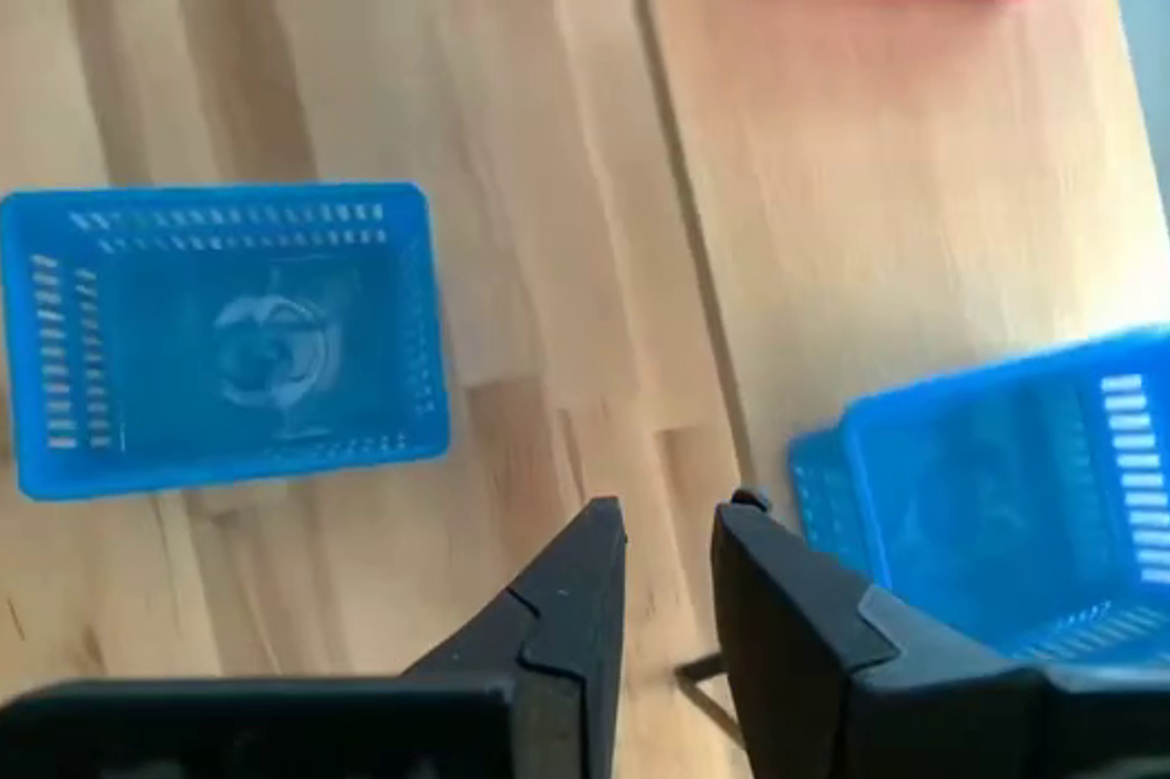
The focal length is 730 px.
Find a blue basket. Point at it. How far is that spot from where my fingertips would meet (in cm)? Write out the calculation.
Where the fingertips would meet: pixel (673, 528), depth ≈ 10.9 cm
Blue basket: pixel (225, 330), depth ≈ 32.5 cm
Forward = object depth - fingertip depth = 32.5 - 10.9 = 21.6 cm
Right of the fingertips ≈ -18.1 cm
Down from the fingertips ≈ -5.2 cm
Distance = √(forward² + right² + down²) = √(21.6² + (-18.1)² + (-5.2)²) = 28.7 cm
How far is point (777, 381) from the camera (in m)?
0.24
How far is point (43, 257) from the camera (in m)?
0.28
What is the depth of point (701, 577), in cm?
39.1
